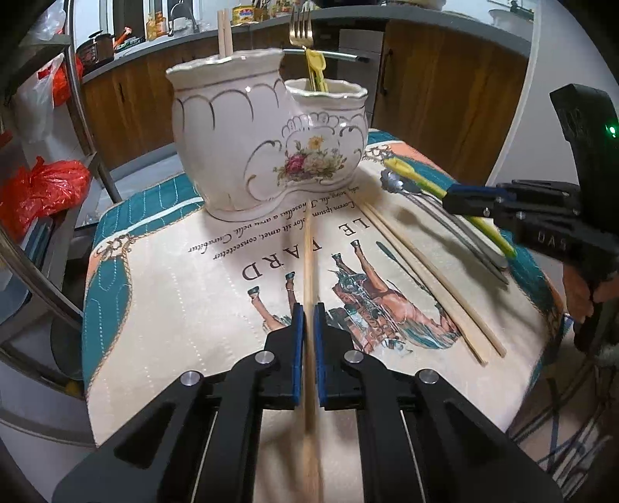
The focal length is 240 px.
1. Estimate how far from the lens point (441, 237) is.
19.2 cm
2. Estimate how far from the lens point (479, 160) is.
40.6 cm
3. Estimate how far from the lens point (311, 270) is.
15.4 cm
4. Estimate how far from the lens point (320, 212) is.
20.6 cm
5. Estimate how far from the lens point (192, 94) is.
10.9 cm
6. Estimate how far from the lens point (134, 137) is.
105.2 cm
